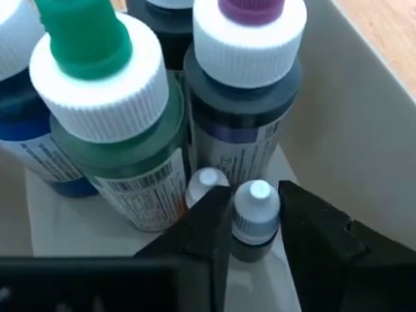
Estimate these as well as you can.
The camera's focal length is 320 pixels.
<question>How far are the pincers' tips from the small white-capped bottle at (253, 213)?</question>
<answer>14 mm, roughly.</answer>
